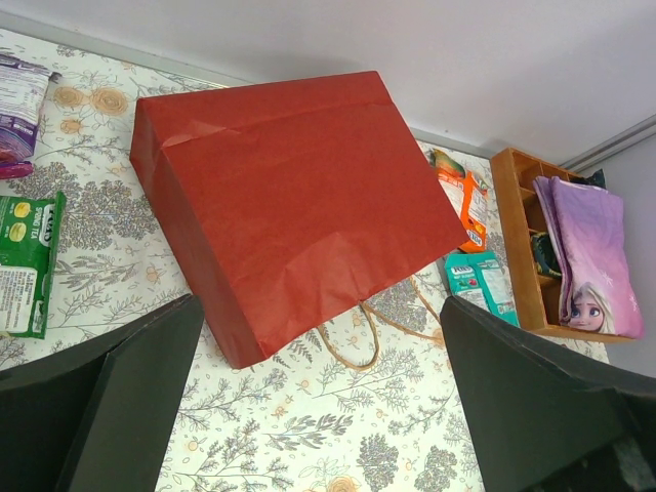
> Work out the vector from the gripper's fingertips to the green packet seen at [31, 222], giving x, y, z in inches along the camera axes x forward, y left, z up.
(8.6, 10.8, 1.8)
